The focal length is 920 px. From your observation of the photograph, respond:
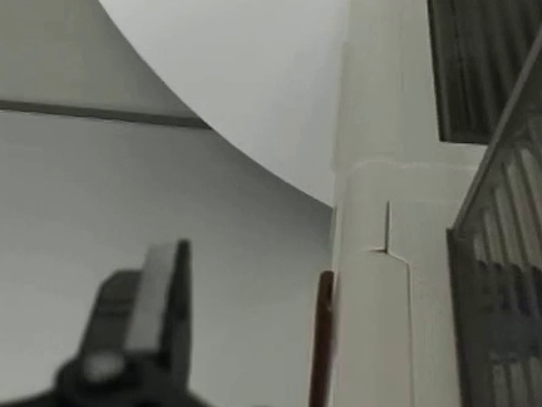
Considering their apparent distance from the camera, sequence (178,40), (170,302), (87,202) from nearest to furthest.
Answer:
(170,302)
(178,40)
(87,202)

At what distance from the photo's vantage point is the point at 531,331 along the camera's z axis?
29.6cm

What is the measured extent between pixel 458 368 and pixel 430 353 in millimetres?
11

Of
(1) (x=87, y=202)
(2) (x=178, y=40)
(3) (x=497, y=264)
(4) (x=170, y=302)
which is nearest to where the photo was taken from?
(4) (x=170, y=302)

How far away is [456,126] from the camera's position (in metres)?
0.45

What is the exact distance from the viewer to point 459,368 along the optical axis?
32.6 centimetres

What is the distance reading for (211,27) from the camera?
691 mm

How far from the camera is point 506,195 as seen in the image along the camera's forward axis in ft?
1.09

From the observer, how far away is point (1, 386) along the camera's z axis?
72.1 cm

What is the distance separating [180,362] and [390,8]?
0.44 metres

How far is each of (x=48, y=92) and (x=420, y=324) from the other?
79.6 cm

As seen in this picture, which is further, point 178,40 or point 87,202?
point 87,202

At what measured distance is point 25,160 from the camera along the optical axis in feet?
3.11

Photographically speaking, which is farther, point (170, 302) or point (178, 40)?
point (178, 40)

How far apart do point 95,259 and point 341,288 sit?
0.51 metres

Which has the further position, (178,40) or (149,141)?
(149,141)

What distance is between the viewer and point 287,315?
0.79 m

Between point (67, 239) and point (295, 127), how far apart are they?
0.26 metres

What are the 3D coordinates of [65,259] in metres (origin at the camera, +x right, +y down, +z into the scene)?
(-0.186, 0.050, 0.835)

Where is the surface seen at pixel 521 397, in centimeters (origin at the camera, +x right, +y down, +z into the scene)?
(7.8, 6.1, 29.2)

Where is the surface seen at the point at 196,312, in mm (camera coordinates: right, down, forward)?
(-64, 93, 790)

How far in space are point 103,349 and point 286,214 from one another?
0.78 metres

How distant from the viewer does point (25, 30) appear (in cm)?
116.3
